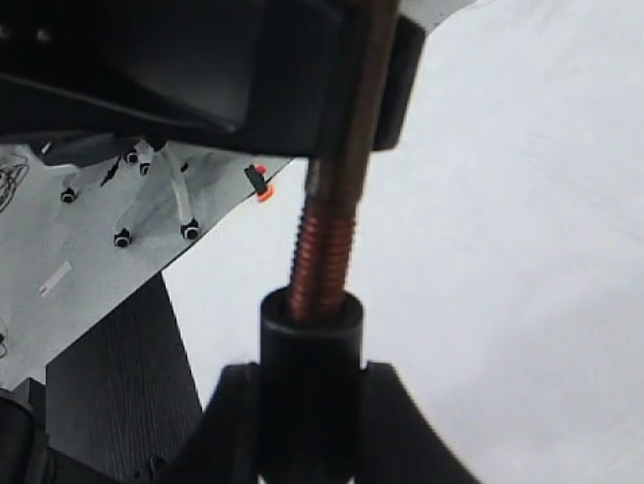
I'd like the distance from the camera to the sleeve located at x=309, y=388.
roughly 4.1 inches
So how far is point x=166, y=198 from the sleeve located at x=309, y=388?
roughly 89.7 inches
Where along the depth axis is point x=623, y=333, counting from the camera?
roughly 14.2 inches
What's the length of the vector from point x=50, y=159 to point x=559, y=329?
roughly 76.6 inches
